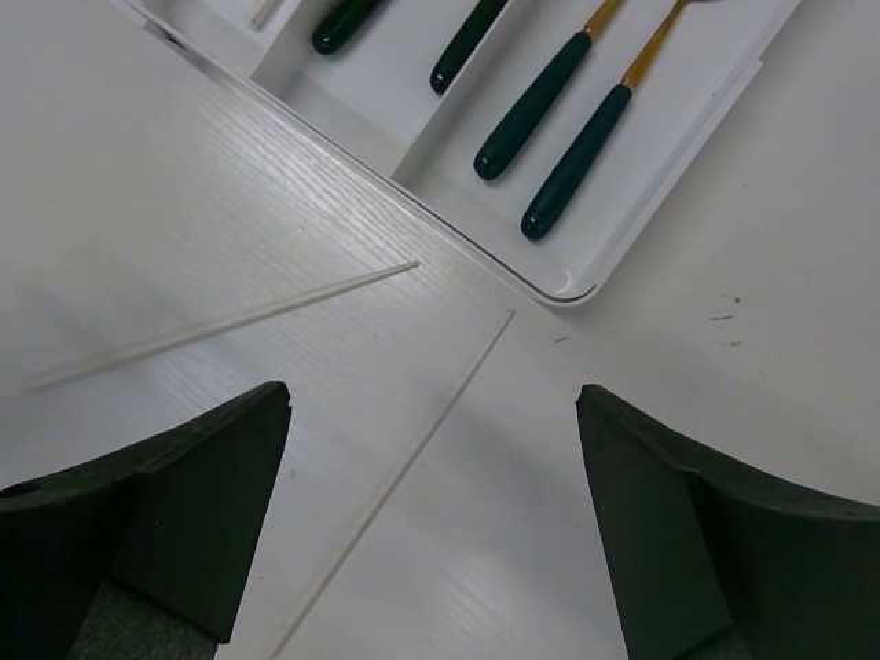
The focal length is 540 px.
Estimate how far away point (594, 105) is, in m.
0.264
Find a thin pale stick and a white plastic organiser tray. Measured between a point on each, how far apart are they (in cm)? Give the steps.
Thin pale stick: at (114, 358), depth ≈ 29.5 cm
White plastic organiser tray: at (367, 96), depth ≈ 27.1 cm
Offset across the image ≈ 19.6 cm
Depth offset = 29.5 - 27.1 = 2.4 cm
Total distance = √(offset across the image² + depth offset²) = √(19.6² + 2.4²) = 19.7 cm
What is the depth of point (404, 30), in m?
0.268
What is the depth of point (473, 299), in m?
0.277
